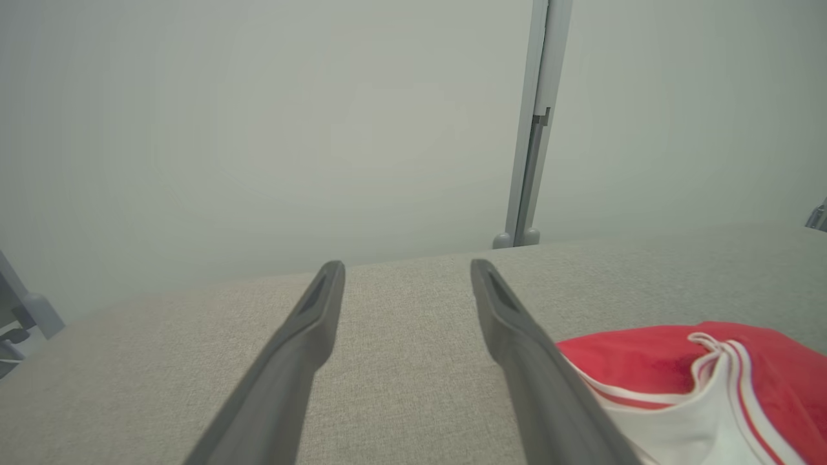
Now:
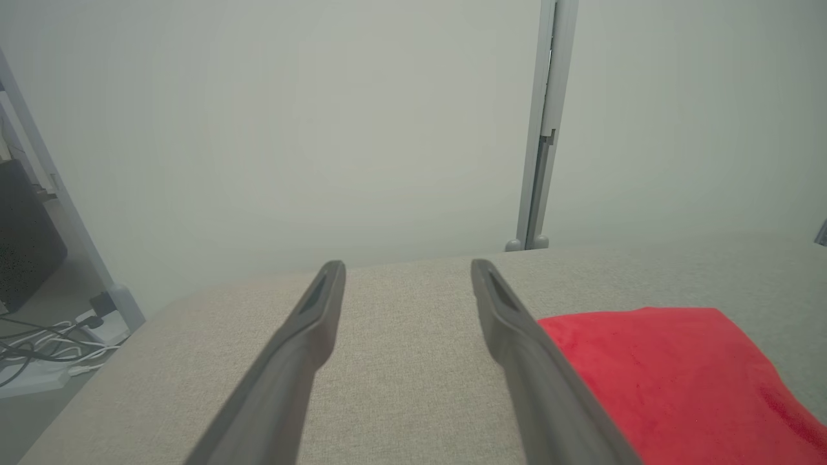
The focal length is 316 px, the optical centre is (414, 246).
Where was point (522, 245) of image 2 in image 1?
[511, 239]
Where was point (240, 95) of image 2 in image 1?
[171, 56]
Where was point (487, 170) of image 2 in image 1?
[474, 154]
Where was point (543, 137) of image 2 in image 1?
[536, 116]
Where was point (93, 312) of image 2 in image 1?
[17, 324]
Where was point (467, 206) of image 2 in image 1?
[451, 196]
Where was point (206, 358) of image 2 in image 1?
[91, 413]
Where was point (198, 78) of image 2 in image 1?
[115, 33]
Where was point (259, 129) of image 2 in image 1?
[197, 100]
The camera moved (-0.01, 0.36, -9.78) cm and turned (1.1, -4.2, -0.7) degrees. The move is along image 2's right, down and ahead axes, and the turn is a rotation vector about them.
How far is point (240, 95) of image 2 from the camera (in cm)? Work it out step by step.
Match in image 1: (171, 56)
Lens distortion: too large to triangulate
Depth ≈ 57.3 cm
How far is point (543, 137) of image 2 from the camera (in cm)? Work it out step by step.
Match in image 1: (536, 116)
Lens distortion: small
With the camera's turn undone = (536, 116) rotated by (-1.1, 4.2, 0.7) degrees = (564, 121)
Disparity in x = 564 − 543 = 21 px
Pixels from centre = 564 − 414 = 150 px
Depth = (focal length × move right − pixels from centre × move ahead) / disparity = (316 × (-0.01) − 150 × (-9.78)) / 21 = (-3.16 − (-1467)) / 21 = 1463.84 / 21 = 69.7 cm
